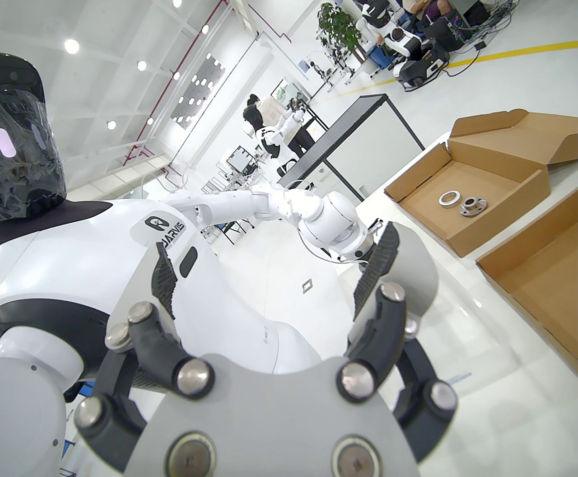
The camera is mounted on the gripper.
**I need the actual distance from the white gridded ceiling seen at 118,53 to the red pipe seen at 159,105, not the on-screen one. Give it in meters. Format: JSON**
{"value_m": 1.58}

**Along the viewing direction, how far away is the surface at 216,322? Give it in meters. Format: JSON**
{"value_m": 0.37}

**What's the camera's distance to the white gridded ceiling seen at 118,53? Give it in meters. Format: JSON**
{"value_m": 3.50}

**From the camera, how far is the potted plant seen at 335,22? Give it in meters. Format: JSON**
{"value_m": 3.19}

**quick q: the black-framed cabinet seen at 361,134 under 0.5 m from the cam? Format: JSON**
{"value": false}

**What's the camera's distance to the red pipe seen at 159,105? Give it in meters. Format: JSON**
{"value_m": 5.08}

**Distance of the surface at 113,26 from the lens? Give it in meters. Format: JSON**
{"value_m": 3.12}

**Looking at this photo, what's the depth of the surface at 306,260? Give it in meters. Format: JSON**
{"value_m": 2.39}

